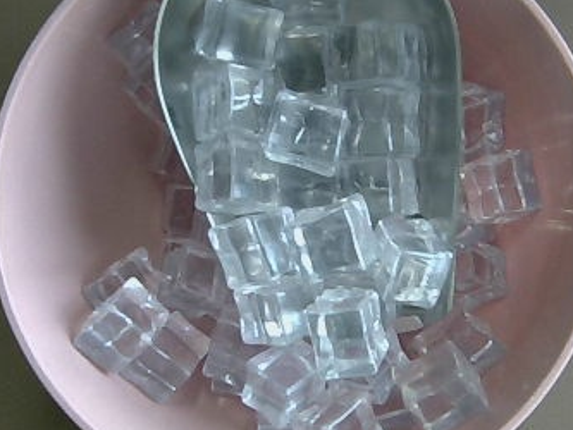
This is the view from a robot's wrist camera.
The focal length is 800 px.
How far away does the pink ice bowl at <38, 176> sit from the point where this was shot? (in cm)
about 28.1 cm
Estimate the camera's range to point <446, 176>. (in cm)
about 25.9 cm
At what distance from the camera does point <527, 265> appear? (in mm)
about 295 mm
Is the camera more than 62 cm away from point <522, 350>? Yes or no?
no
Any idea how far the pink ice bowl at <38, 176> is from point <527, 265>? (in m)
about 0.180 m
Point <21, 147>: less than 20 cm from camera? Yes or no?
no
